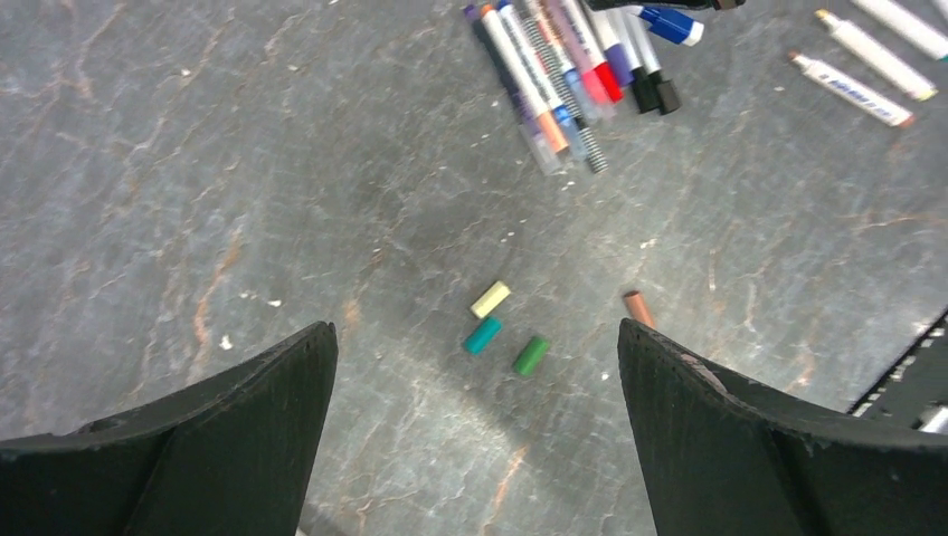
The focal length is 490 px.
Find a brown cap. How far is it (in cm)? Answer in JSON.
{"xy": [633, 298], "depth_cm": 36.7}
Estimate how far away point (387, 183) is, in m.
0.366
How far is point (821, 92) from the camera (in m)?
0.384
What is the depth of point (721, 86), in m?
0.380
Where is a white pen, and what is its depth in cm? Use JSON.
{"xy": [821, 72], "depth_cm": 37.8}
